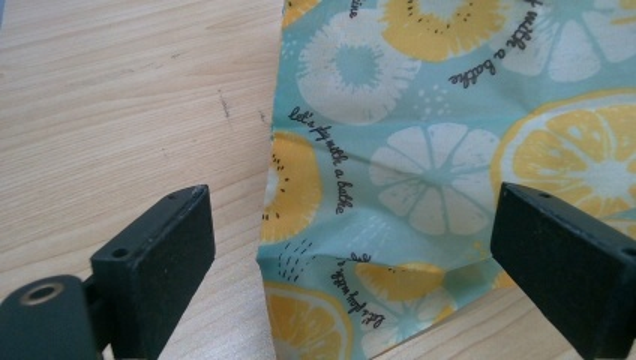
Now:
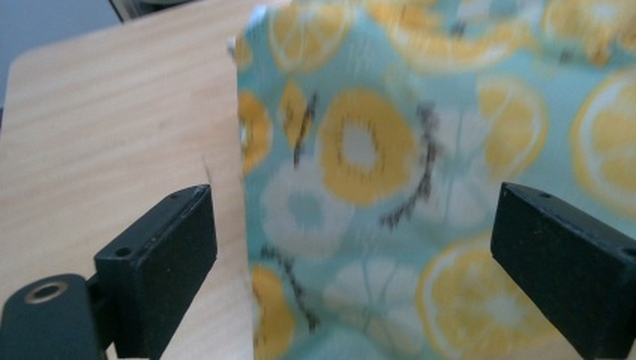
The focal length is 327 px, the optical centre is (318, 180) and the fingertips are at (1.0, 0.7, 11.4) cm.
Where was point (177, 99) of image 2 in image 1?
[191, 32]
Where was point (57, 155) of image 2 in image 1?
[57, 81]
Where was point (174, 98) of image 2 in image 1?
[189, 30]
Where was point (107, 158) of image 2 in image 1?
[113, 85]
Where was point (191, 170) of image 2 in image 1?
[205, 101]
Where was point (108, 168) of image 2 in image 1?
[114, 96]
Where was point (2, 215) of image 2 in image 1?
out of view
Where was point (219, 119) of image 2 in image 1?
[238, 54]
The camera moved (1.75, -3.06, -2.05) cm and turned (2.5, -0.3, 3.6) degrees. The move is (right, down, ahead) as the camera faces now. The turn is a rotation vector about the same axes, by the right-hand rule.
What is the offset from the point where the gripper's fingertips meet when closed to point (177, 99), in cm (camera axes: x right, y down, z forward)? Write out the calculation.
Match in image 1: (191, 32)
Lens distortion: small
With the camera's turn undone = (191, 32) rotated by (-2.5, 0.3, -3.6) degrees = (187, 57)
Disparity in y = 57 - 99 = -42 px
Pixels from centre = 57 - 180 = -123 px
Depth = (focal length · move down - pixels from centre · move ahead) / disparity = (327 · (-3.06) - (-123) · (-2.05)) / (-42) = (-1000.62 - 252.15) / (-42) = -1252.77 / (-42) = 29.8 cm
Right of the camera = (x - centre x) · depth / focal length = (177 - 318) · 29.8 / 327 = -12.8 cm
Down from the camera = (y - centre y) · depth / focal length = (99 - 180) · 29.8 / 327 = -7.4 cm
From the fingertips = (right, down, depth) - fingertips = (-12.8, -7.4, 29.8) - (1.0, 0.7, 11.4) = (-13.8, -8.1, 18.4) cm
Would closing now pinch that exact spot? no
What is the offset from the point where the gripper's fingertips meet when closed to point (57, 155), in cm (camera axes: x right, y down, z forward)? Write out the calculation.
Match in image 1: (57, 81)
Lens distortion: small
With the camera's turn undone = (57, 81) rotated by (-2.5, 0.3, -3.6) degrees = (57, 113)
Disparity in y = 113 - 155 = -42 px
Pixels from centre = 113 - 180 = -67 px
Depth = (focal length · move down - pixels from centre · move ahead) / disparity = (327 · (-3.06) - (-67) · (-2.05)) / (-42) = (-1000.62 - 137.35) / (-42) = -1137.97 / (-42) = 27.1 cm
Right of the camera ≈ -21.9 cm
Down from the camera ≈ -2.1 cm
From the fingertips = (right, down, depth) - fingertips = (-21.9, -2.1, 27.1) - (1.0, 0.7, 11.4) = (-22.9, -2.8, 15.7) cm
Would closing now pinch that exact spot? no
